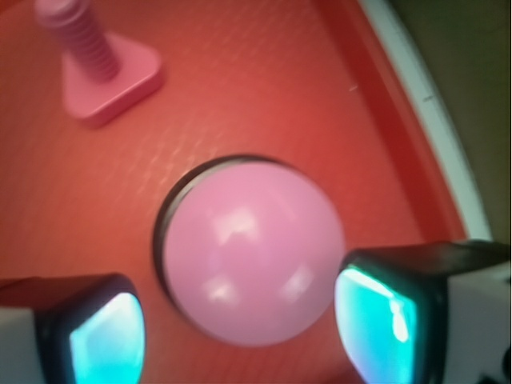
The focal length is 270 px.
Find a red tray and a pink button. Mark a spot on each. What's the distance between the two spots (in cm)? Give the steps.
Red tray: at (289, 80), depth ≈ 14.5 cm
Pink button: at (253, 242), depth ≈ 9.9 cm
Gap across the image ≈ 8.4 cm
Depth gap = 14.5 - 9.9 = 4.6 cm
Straight-line distance = √(gap across the image² + depth gap²) = √(8.4² + 4.6²) = 9.6 cm
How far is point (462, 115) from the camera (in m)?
0.155
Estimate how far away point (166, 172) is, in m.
0.132
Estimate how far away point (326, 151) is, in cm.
14.4
